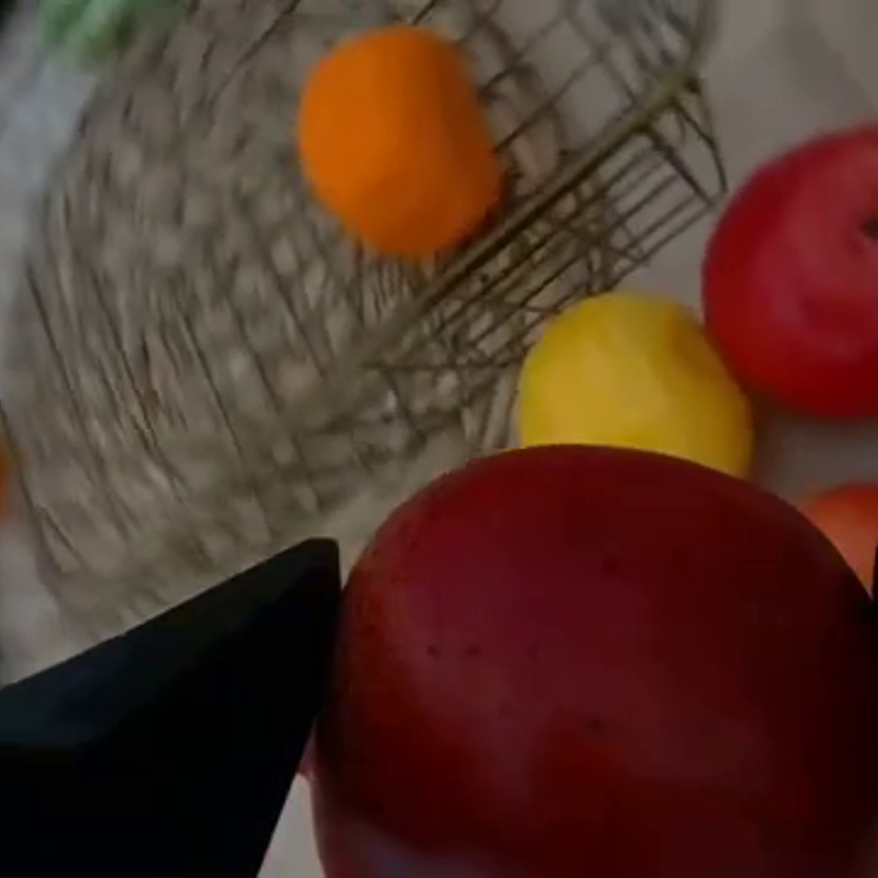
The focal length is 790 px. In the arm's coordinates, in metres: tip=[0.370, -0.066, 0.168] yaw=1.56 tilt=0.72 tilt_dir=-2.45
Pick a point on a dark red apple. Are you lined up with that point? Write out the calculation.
Dark red apple: at (603, 659)
Where the gripper would land if lowered straight down: (622, 583)
Offset right in the picture: about 0.006 m, after correcting for the viewing angle (in raw pixels, the point is left of the landing spot)
Offset up in the picture: about -0.009 m
Picture right, in the arm's axes = (cos(yaw), sin(yaw)) = (cos(1.56), sin(1.56)) = (0.011, 1.000)
Picture up, in the arm's axes = (-sin(yaw), cos(yaw)) = (-1.000, 0.011)
Move = offset right * picture right + offset up * picture up = 0.006 * (0.011, 1.000) + (-0.009) * (-1.000, 0.011) = (0.009, 0.006) m
New position = tip + move = (0.370, -0.066) + (0.009, 0.006) = (0.379, -0.060) m
Distance to move = sqrt(0.009^2 + 0.006^2) = 0.011 m
Lined up (within 0.02 m)? 0.011 < 0.02, so yes
